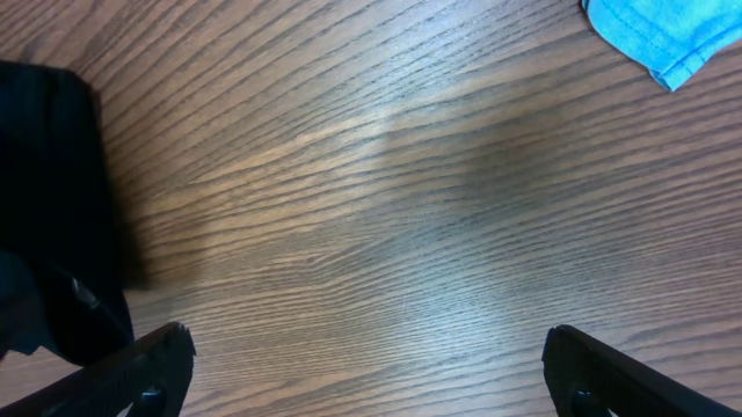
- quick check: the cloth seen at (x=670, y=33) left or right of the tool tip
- right
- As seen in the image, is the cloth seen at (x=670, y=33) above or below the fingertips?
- The cloth seen at (x=670, y=33) appears above the fingertips in the image.
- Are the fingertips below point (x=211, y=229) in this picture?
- Yes.
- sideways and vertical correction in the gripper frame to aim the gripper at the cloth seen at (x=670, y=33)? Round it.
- It's 13 centimetres right and 7 centimetres up in the gripper's frame.
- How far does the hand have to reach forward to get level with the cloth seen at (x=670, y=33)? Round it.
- The cloth seen at (x=670, y=33) is 10 centimetres ahead.
